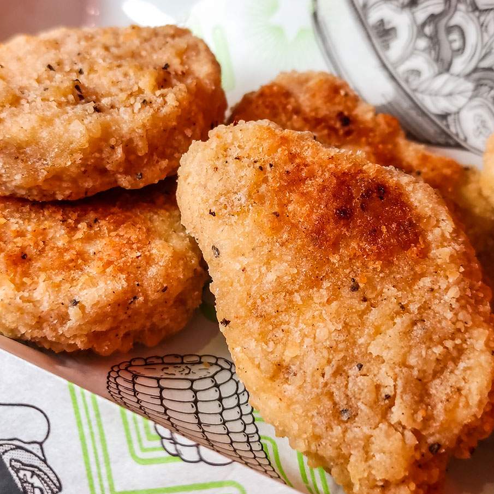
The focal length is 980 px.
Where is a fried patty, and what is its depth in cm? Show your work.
Position in the image: (347, 308)
Opposite edges: (229, 128), (445, 465)
Size in pixels = √((445 - 229)² + (465 - 128)²) = 400 px
Physical size ≈ 5.2 cm
Depth = focal length × physical size / size in pixels = 980 × 5.2 / 400 = 12.7 cm
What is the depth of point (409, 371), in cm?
12.3
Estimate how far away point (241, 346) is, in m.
0.13
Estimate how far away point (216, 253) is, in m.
0.13
